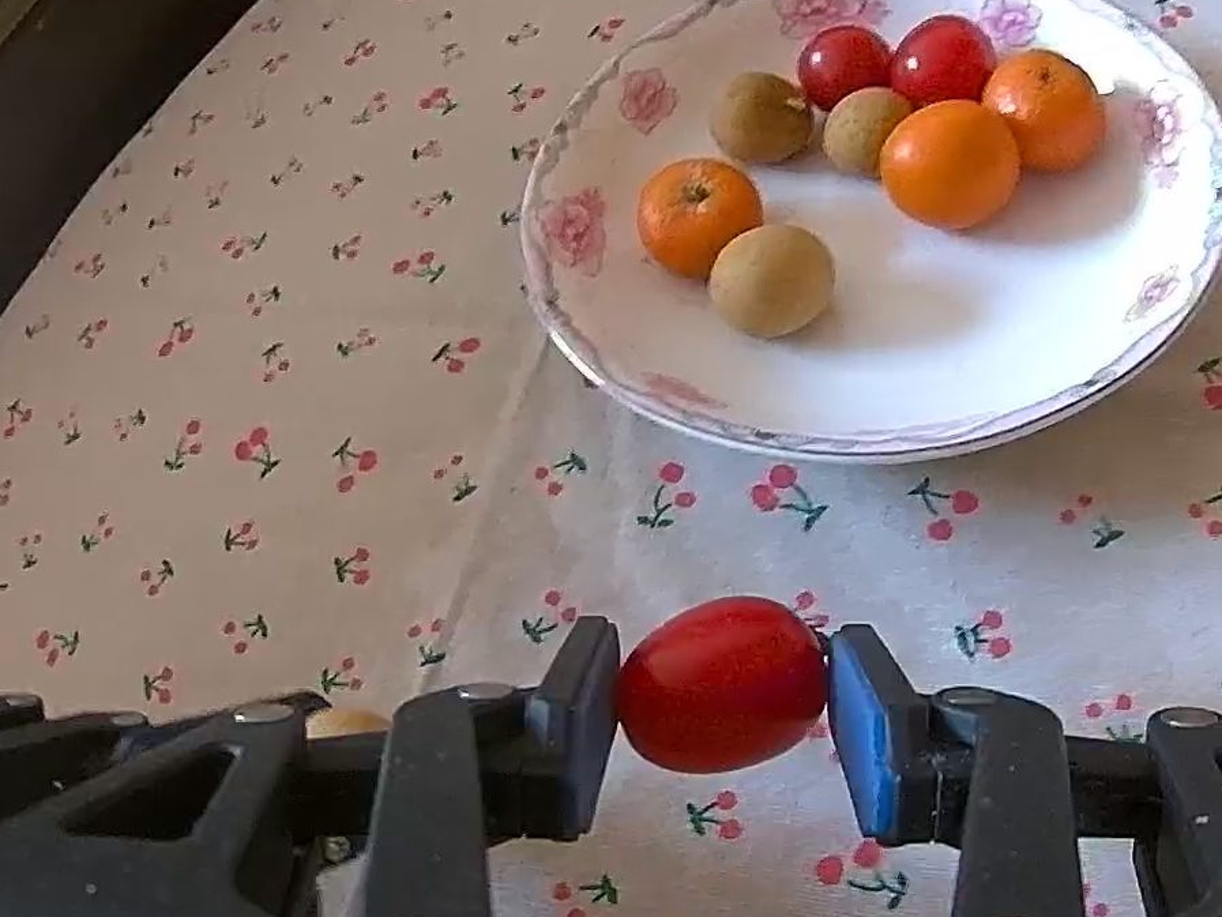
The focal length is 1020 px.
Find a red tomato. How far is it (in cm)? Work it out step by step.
Pixel: (726, 684)
Edge pixels: (684, 611), (760, 762)
Size in the image = √((760 - 684)² + (762 - 611)²) = 169 px
True size ≈ 2.3 cm
Distance from the camera = focal length · true size / size in the image = 1020 · 2.3 / 169 = 13.9 cm
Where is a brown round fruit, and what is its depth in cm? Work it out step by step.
Pixel: (773, 278)
Edge pixels: (709, 280), (833, 280)
Size in the image = 833 - 709 = 124 px
True size ≈ 3.0 cm
Distance from the camera = focal length · true size / size in the image = 1020 · 3.0 / 124 = 24.7 cm
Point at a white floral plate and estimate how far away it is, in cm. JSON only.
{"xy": [947, 339], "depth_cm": 24.7}
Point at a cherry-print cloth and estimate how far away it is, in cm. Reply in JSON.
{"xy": [273, 431], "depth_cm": 28.5}
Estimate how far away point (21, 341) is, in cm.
33.4
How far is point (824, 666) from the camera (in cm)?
13.4
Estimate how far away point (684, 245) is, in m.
0.26
